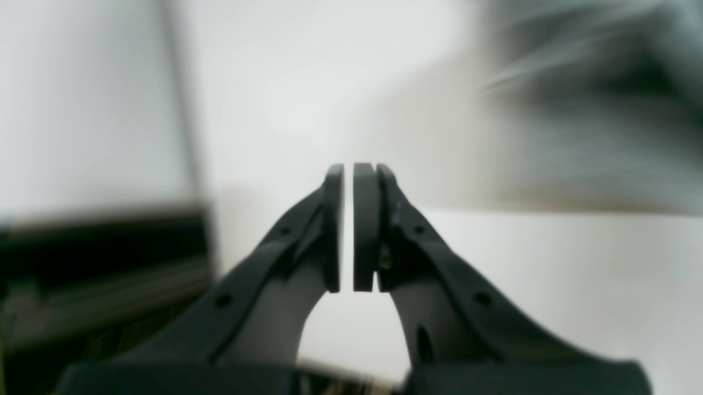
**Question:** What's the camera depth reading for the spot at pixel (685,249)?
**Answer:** Its depth is about 14.5 centimeters.

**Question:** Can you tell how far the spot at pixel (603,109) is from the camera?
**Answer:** Approximately 15.8 centimeters.

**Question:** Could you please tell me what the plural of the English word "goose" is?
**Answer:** Geese

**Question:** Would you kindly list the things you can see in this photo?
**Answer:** I can see a black gripper, a white surface, a blurry grey shape at the upper right, and a blurry dark object with a pale top at the left.

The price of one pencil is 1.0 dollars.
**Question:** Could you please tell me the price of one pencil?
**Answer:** 1.0 dollars

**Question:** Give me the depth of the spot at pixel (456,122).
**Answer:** Estimated at 19.3 centimeters.

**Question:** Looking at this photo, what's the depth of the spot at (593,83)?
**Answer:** Approximately 16.0 centimeters.

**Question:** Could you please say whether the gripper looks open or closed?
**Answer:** Nearly closed, with a narrow gap

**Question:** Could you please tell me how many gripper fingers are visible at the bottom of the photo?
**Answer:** There are two gripper fingers visible.

